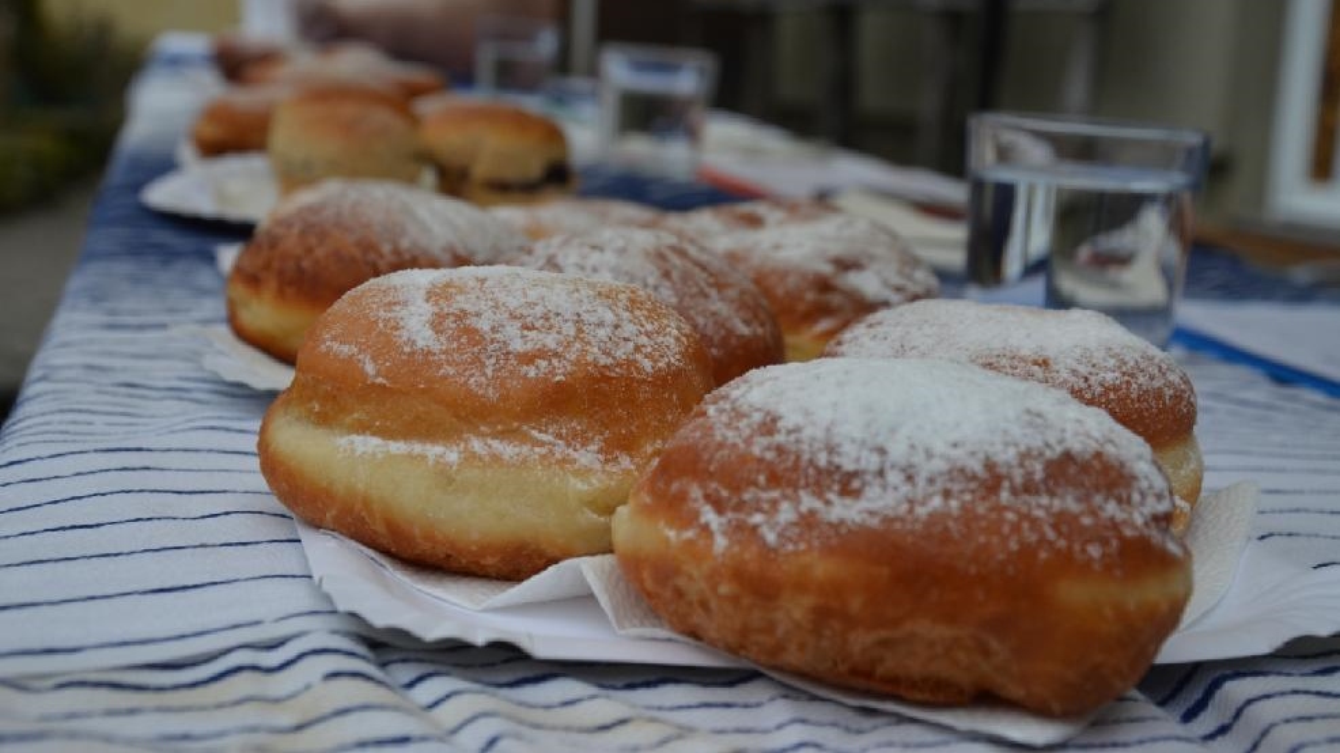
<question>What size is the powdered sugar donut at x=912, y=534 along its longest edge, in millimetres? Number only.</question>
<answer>97</answer>
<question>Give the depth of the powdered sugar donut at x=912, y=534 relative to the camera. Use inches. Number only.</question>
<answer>13.2</answer>
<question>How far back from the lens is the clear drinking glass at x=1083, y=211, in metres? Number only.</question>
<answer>0.623</answer>
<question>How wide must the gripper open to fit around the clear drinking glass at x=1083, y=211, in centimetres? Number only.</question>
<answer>7.2</answer>
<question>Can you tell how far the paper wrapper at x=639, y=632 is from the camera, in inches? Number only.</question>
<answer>14.1</answer>
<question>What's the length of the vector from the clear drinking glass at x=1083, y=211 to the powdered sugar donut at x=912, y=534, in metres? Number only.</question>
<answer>0.311</answer>
